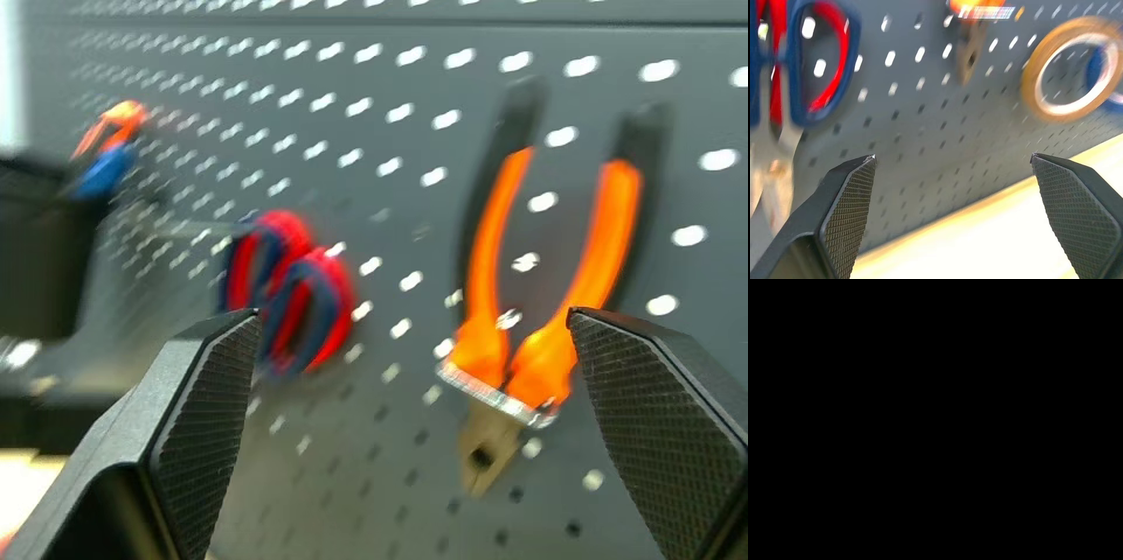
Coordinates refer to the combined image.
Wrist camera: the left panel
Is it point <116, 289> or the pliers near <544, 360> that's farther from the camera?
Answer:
point <116, 289>
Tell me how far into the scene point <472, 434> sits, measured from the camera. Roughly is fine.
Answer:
171 mm
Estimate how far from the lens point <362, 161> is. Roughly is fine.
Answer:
212 mm
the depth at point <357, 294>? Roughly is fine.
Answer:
223 mm
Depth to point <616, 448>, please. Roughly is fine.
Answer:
86 mm
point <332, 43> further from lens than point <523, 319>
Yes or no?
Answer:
yes
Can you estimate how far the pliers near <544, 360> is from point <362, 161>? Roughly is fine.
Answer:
120 mm
